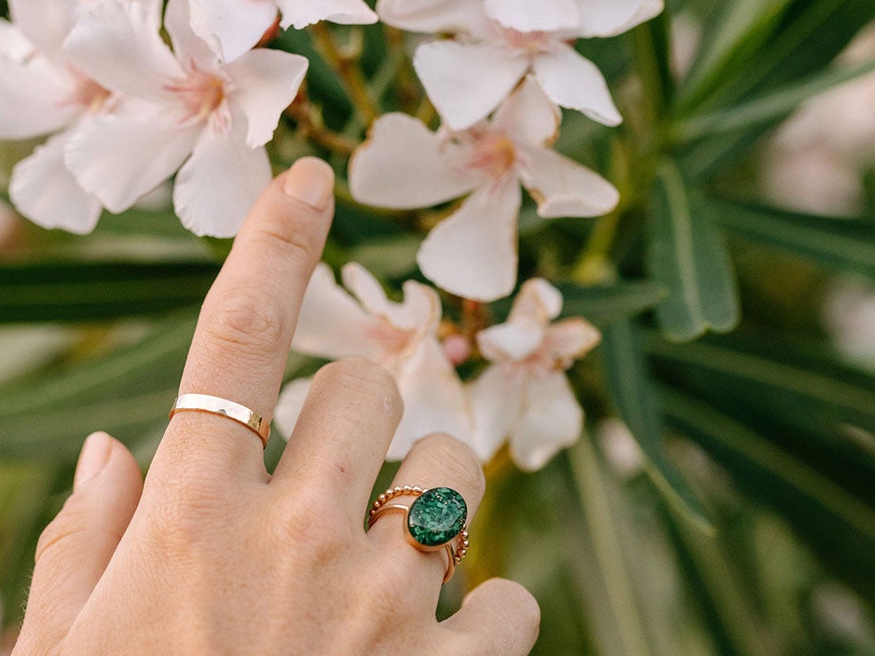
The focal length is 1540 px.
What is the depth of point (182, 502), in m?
0.27
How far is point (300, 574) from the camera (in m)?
0.27
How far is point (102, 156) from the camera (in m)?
0.28
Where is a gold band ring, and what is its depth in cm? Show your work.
Pixel: (224, 412)
Edges: (178, 398), (270, 428)
Span in the image = sqrt((270 - 178)**2 + (428 - 398)**2) = 97 px
Real span ~ 1.8 cm
Depth = focal length * real span / span in the image = 1540 * 1.8 / 97 = 28.6 cm
